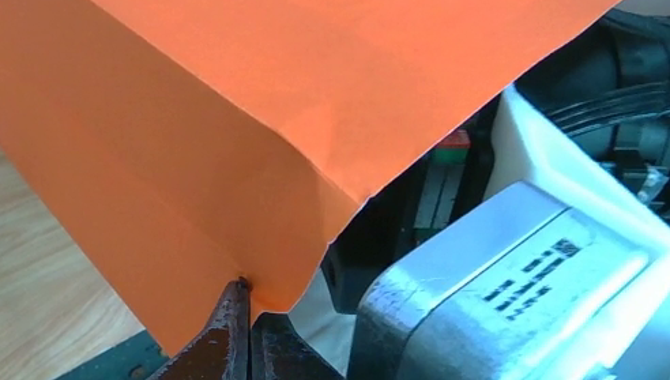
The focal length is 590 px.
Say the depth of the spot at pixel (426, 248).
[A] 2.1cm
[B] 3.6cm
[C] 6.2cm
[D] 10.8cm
[D]
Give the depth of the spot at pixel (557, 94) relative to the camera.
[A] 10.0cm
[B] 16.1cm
[B]
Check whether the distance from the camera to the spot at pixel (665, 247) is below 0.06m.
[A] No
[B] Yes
[A]
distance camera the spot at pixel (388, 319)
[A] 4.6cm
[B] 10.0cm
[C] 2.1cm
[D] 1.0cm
[B]
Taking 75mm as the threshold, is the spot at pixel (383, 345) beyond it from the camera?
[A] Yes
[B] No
[A]
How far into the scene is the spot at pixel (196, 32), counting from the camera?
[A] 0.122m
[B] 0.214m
[A]
